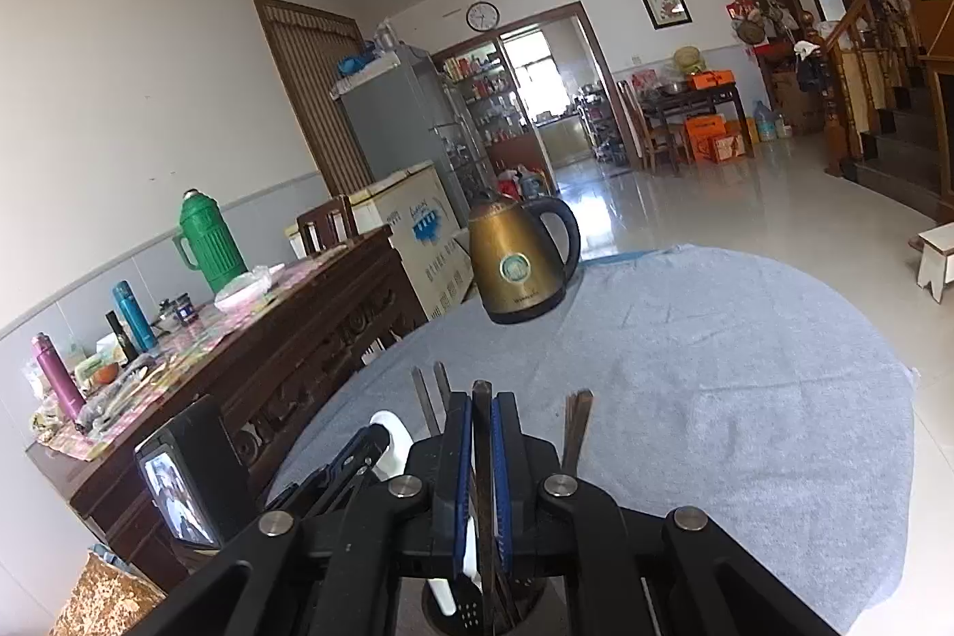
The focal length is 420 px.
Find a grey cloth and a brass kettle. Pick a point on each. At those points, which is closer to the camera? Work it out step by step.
Grey cloth: pixel (750, 399), depth ≈ 36.0 cm
Brass kettle: pixel (520, 270), depth ≈ 70.3 cm
Depths: 36.0 < 70.3
Closer to the camera: grey cloth
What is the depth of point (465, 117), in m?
3.975
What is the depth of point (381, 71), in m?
2.742
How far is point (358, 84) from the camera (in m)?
2.818
